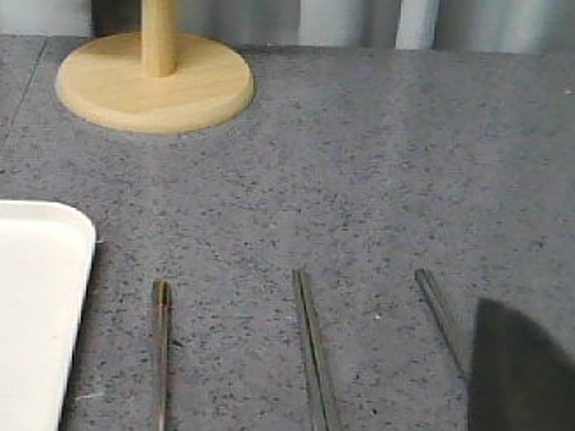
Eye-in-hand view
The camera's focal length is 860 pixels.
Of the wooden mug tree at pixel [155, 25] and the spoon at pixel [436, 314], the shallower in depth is the spoon.
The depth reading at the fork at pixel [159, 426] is 387 mm.
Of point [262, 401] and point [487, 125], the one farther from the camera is point [487, 125].
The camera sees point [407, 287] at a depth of 481 mm.
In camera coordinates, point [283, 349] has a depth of 435 mm.
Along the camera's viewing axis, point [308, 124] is 620 mm out.
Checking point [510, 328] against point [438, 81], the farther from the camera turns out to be point [438, 81].
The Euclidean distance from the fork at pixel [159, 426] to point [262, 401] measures 50 mm.
